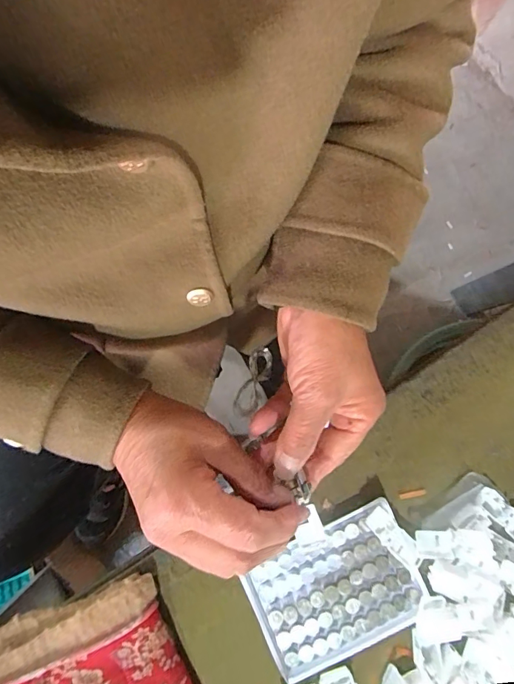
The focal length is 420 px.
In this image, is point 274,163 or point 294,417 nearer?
point 274,163

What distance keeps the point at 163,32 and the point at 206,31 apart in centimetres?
2.5

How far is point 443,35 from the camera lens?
0.799 ft

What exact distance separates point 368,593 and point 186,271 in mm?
282

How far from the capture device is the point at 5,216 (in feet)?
0.56

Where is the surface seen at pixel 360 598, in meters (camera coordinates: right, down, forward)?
(0.080, 0.197, 0.333)

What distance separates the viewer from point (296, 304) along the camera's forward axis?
0.819ft

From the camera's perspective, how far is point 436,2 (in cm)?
22.7

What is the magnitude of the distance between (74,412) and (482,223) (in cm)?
116.7

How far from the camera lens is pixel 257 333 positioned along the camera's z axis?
461mm

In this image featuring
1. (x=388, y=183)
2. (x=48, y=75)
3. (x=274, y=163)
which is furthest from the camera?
(x=388, y=183)

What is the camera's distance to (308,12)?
0.528 ft

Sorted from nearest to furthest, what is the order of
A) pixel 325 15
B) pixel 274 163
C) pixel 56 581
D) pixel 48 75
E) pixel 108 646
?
1. pixel 48 75
2. pixel 325 15
3. pixel 274 163
4. pixel 108 646
5. pixel 56 581

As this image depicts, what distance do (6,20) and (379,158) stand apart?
0.650 feet

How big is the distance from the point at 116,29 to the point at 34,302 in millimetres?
168

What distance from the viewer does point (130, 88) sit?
0.496ft

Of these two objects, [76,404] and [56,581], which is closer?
[76,404]

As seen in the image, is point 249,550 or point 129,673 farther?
point 129,673

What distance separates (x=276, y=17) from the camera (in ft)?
0.54

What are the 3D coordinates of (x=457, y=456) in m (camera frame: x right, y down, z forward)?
(0.166, 0.094, 0.351)

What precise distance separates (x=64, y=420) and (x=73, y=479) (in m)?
0.24

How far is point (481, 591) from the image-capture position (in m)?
0.33

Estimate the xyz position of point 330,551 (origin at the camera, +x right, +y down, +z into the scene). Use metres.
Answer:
(0.057, 0.164, 0.337)
